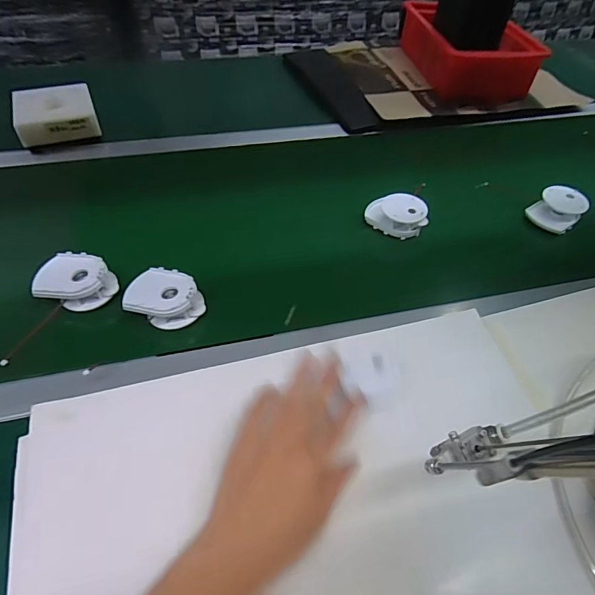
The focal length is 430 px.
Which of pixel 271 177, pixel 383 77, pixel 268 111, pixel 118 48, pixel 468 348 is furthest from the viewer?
pixel 118 48

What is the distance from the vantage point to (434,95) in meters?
0.84

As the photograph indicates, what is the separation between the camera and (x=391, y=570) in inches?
14.97

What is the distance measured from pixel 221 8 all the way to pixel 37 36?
0.73 meters

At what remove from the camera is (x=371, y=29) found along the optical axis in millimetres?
2023

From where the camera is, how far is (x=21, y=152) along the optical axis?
70.7 centimetres

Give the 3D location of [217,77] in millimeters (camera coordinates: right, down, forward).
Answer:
(-250, -689, 1362)

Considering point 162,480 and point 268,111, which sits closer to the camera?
point 162,480

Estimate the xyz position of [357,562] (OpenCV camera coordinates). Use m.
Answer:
(0.056, 0.247, 0.389)

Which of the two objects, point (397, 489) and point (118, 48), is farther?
point (118, 48)

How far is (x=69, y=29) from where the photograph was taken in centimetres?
169.4

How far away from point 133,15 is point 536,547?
7.109ft

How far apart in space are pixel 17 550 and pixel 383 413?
32.8 cm

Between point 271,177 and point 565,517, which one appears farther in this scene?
point 271,177

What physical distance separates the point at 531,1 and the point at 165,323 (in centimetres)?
260.0

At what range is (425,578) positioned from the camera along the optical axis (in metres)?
0.37

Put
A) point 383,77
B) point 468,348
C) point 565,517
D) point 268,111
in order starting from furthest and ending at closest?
1. point 268,111
2. point 383,77
3. point 468,348
4. point 565,517

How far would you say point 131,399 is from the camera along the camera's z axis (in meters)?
0.40

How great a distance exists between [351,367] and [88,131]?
0.60 m

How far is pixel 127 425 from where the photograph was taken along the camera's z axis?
1.285 ft

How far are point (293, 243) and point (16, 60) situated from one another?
1663 mm

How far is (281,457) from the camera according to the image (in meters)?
0.33

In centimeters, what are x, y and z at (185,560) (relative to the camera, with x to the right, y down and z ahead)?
(-7.4, 17.5, 28.2)
